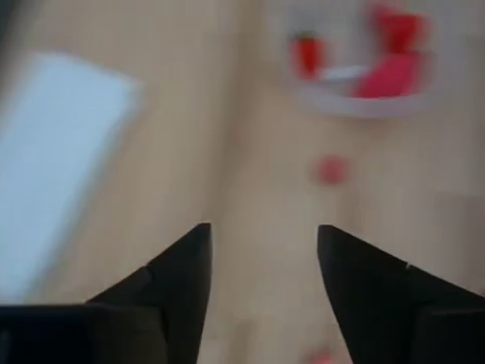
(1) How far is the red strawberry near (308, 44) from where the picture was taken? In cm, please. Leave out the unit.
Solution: 36.4
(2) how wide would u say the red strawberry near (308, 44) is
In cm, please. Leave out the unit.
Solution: 3.3
